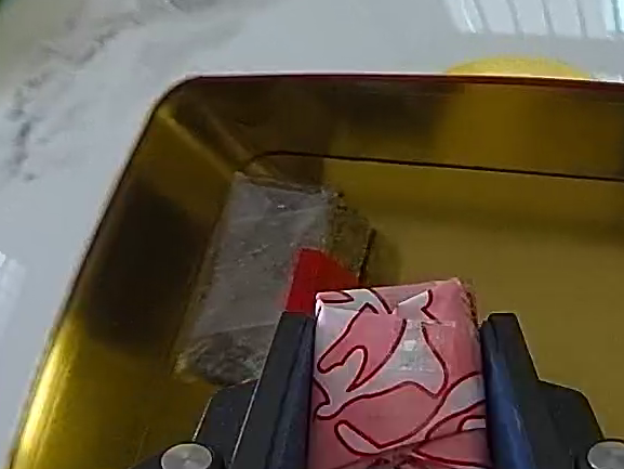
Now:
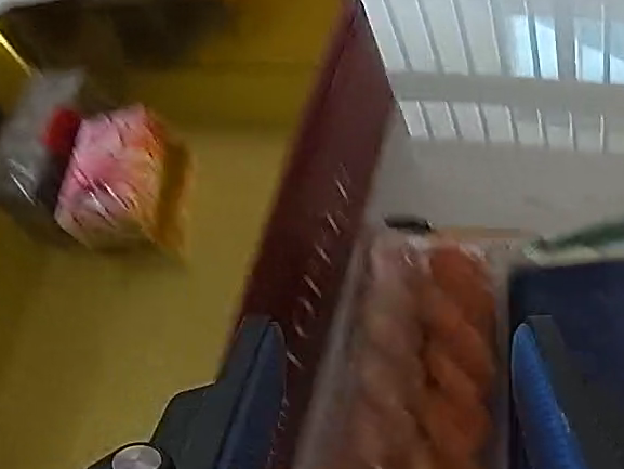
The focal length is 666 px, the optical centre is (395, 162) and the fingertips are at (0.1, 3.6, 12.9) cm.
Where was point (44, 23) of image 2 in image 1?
[231, 99]
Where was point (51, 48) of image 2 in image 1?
[245, 130]
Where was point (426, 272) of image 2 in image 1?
out of view
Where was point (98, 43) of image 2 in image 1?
[305, 119]
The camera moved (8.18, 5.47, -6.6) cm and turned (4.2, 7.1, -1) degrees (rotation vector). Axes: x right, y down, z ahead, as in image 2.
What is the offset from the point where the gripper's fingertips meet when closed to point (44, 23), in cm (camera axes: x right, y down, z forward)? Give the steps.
In image 1: (231, 99)
Lens distortion: too large to triangulate
Depth by eye ≈ 25.2 cm
Right of the camera ≈ -15.0 cm
Down from the camera ≈ -5.9 cm
Offset = (right, down, depth) - fingertips = (-15.0, -5.9, 25.2) - (0.1, 3.6, 12.9) = (-15.1, -9.5, 12.3) cm
Would closing now pinch that exact spot? no
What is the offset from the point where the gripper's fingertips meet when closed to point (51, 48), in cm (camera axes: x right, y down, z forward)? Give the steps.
In image 1: (245, 130)
Lens distortion: too large to triangulate
Depth by eye ≈ 26.2 cm
Right of the camera ≈ -15.2 cm
Down from the camera ≈ -5.0 cm
Offset = (right, down, depth) - fingertips = (-15.2, -5.0, 26.2) - (0.1, 3.6, 12.9) = (-15.3, -8.6, 13.3) cm
Would closing now pinch that exact spot? no
